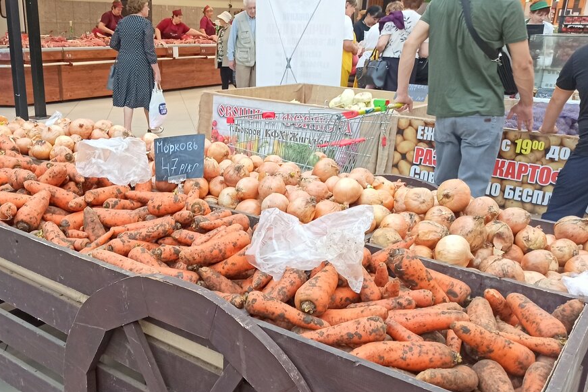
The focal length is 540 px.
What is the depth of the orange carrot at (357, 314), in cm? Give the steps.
Edges: (321, 318), (387, 310)
True size ≈ 17.2 cm
Size in the image = sqrt((387 - 321)^2 + (318 - 310)^2) = 66 px
Distance = focal length * true size / size in the image = 540 * 17.2 / 66 = 140.7 cm
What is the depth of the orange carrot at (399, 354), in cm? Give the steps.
Edges: (352, 354), (460, 355)
True size ≈ 24.0 cm
Size in the image = sqrt((460 - 352)^2 + (355 - 354)^2) = 108 px
Distance = focal length * true size / size in the image = 540 * 24.0 / 108 = 120.0 cm
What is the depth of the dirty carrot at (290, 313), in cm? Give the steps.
Edges: (248, 292), (324, 327)
True size ≈ 20.8 cm
Size in the image = sqrt((324 - 248)^2 + (327 - 292)^2) = 84 px
Distance = focal length * true size / size in the image = 540 * 20.8 / 84 = 133.7 cm
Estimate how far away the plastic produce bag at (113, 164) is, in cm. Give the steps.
Edges: (74, 160), (149, 161)
True size ≈ 32.2 cm
Size in the image = sqrt((149 - 74)^2 + (161 - 160)^2) = 75 px
Distance = focal length * true size / size in the image = 540 * 32.2 / 75 = 231.8 cm
